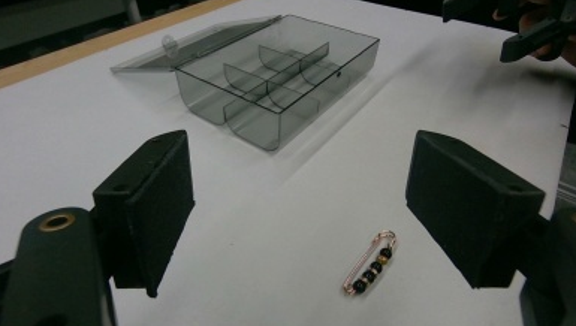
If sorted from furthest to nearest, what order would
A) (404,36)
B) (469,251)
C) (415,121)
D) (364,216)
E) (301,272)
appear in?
(404,36) → (415,121) → (364,216) → (301,272) → (469,251)

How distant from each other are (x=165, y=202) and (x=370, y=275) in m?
0.148

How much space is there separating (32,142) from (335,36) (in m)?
0.332

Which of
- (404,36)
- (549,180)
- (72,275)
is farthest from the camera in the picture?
(404,36)

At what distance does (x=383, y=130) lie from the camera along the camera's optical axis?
1.028 ft

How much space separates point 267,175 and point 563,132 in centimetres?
28.8

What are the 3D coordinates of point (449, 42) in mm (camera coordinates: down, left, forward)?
(-170, -228, 466)

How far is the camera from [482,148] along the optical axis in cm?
29.6

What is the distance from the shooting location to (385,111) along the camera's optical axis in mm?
337

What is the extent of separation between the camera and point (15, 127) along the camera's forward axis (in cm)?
30.3

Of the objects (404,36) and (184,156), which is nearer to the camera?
(184,156)

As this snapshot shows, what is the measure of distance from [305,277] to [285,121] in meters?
0.123

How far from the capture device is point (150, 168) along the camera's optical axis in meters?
0.081

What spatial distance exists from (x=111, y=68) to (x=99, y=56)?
0.058 metres

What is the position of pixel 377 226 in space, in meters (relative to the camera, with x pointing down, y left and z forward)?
(0.045, -0.063, 0.230)

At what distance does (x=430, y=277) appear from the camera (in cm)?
20.3

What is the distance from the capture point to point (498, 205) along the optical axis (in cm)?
7.4

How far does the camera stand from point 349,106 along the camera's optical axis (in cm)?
34.2

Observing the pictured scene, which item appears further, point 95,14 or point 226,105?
point 95,14

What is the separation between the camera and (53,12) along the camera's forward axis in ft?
4.787

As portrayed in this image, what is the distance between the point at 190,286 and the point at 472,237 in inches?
6.42

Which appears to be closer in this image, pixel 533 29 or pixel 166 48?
pixel 533 29

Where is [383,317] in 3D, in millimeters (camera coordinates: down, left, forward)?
(88, -54, 184)
